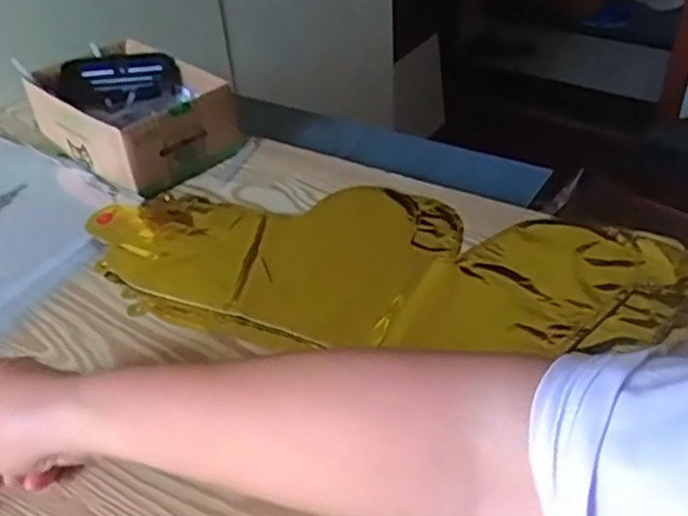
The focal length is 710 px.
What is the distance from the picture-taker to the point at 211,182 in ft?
2.272

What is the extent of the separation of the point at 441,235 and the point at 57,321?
1.025 feet

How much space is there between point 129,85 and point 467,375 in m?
0.581

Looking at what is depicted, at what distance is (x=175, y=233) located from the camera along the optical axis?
1.969 ft

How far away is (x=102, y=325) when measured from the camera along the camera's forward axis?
53.2 centimetres

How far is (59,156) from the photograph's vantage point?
2.439 feet

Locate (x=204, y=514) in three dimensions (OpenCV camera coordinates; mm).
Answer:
(-80, 148, 391)

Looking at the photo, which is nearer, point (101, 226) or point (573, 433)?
point (573, 433)

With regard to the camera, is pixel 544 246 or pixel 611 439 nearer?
pixel 611 439

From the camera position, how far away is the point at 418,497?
0.912 feet

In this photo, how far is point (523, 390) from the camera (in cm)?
26.2

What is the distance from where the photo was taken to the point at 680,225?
1026 millimetres

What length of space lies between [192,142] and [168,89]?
106 mm

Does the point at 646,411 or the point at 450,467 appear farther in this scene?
the point at 450,467

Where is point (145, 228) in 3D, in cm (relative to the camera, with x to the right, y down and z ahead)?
(-16.9, -2.3, 61.0)

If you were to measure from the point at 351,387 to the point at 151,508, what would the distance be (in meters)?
0.183

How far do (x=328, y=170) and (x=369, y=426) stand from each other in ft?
1.423

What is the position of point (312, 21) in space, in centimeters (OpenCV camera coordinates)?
(-7.4, -55.0, 174.5)

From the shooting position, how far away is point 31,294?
22.32 inches

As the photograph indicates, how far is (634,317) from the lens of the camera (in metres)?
0.500

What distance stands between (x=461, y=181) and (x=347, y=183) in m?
0.130

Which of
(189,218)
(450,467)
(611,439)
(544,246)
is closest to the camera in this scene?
(611,439)

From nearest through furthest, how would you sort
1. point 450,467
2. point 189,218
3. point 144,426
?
point 450,467
point 144,426
point 189,218
